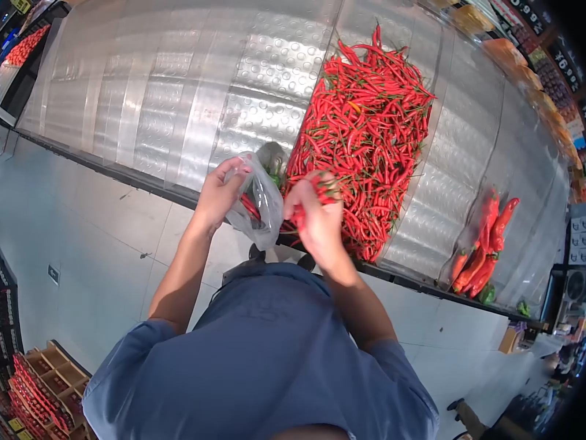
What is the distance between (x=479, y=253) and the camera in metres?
0.586

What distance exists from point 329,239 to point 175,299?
0.293 meters

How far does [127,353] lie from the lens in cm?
17.0

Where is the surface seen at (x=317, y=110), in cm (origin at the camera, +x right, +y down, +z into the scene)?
(6.4, -26.6, 50.6)

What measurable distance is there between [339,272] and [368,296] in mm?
86

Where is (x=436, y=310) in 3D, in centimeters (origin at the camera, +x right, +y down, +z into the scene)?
(134.8, 81.6, 165.6)

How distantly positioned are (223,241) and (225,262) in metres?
0.172

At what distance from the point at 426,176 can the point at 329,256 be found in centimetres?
44.7

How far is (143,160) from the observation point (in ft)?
2.100

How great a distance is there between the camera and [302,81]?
1.704 feet

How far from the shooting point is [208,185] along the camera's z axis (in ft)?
1.248

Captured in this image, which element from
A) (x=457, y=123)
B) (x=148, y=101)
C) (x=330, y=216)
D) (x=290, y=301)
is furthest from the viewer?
(x=148, y=101)

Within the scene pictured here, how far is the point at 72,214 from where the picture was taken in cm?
134.5

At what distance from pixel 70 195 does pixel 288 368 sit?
2368 mm

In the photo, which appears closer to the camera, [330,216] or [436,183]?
[330,216]

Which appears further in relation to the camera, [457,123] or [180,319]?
[457,123]

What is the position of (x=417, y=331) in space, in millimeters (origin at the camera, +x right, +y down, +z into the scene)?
(1261, 1081, 1785)

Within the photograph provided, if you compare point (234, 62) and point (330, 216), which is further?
point (234, 62)

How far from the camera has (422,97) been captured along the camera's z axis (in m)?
0.457

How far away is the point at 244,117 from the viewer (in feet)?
1.867

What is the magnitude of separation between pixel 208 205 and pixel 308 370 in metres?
0.300

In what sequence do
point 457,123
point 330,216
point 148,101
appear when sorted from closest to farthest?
point 330,216 → point 457,123 → point 148,101

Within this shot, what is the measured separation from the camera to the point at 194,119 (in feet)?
1.853
